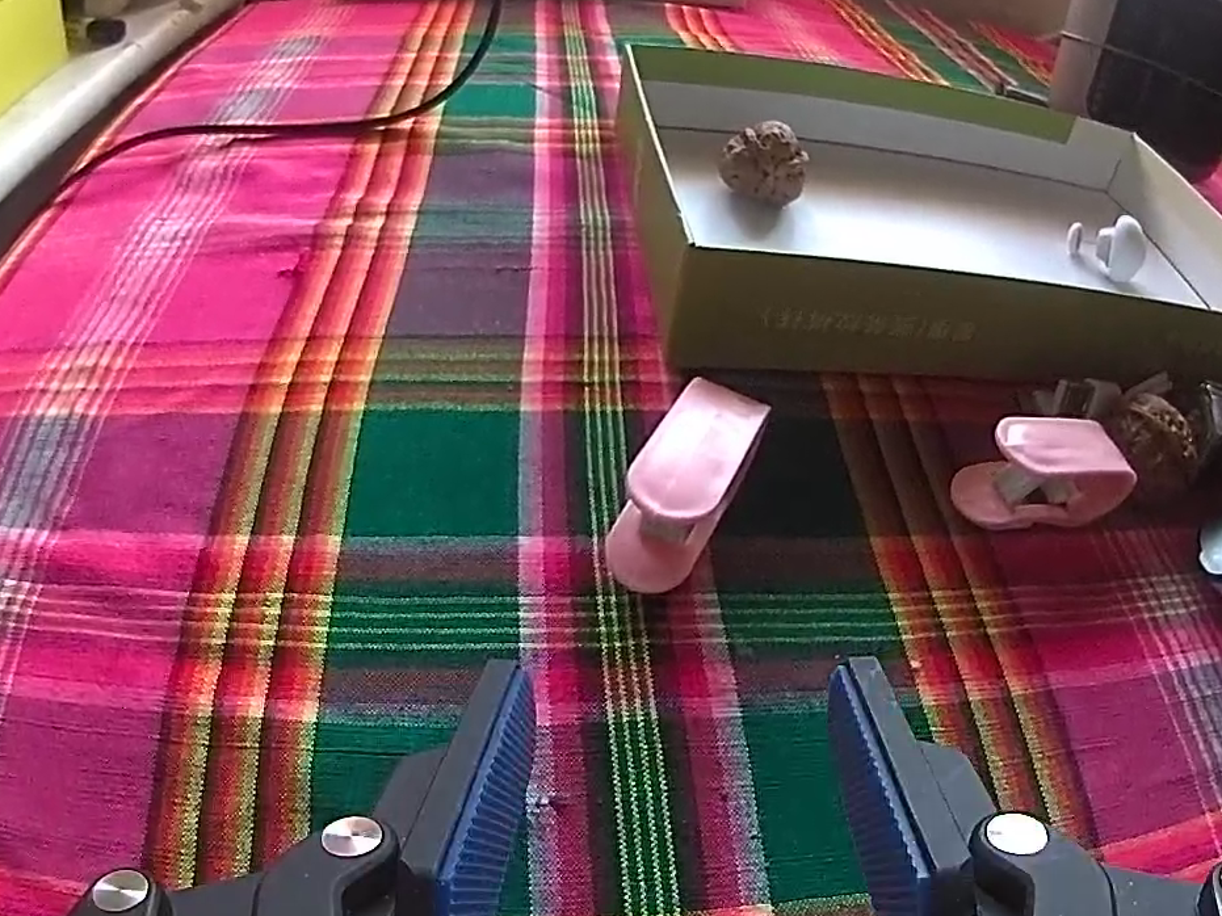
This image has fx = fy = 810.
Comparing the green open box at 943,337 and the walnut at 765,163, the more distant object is the walnut.
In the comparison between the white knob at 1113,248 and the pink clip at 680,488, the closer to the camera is the pink clip.
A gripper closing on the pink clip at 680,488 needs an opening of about 0.02 m.
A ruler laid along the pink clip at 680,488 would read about 0.05 m.
